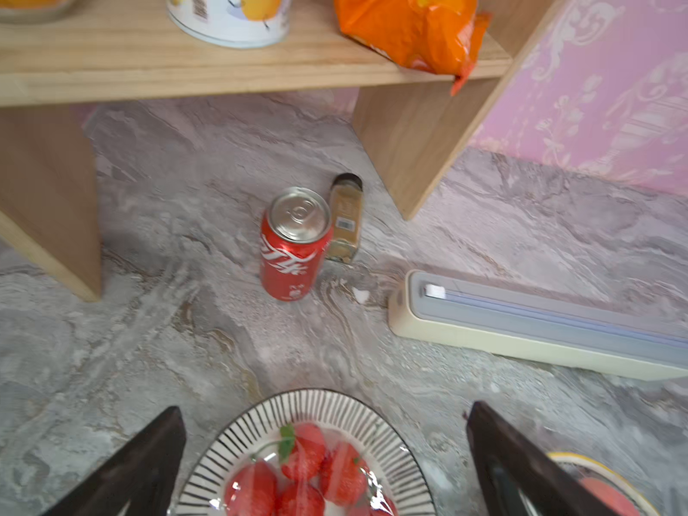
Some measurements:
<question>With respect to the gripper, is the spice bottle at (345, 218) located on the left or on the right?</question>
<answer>Right.</answer>
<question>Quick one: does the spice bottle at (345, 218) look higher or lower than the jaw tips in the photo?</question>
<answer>Higher.</answer>
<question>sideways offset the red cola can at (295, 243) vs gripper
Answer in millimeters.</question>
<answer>26 millimeters to the left.</answer>
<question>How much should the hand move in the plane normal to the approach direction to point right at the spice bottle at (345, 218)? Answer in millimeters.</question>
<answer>21 millimeters to the right; 32 millimeters down.</answer>
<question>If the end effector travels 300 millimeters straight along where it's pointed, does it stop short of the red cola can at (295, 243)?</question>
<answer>Nope.</answer>
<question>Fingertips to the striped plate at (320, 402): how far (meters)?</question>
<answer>0.17 meters.</answer>
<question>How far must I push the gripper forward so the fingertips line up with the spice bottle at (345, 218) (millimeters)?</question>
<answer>261 millimeters.</answer>
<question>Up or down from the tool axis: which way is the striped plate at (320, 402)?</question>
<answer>Down.</answer>
